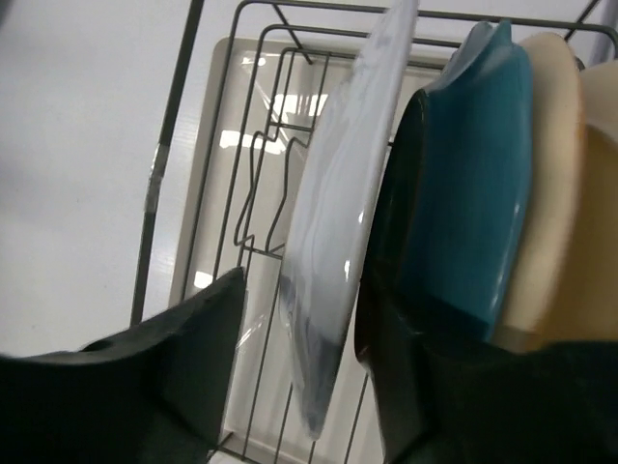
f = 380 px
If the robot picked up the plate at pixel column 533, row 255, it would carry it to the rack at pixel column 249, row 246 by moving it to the left in the frame.
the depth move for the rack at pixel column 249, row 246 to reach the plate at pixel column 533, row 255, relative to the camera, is closer
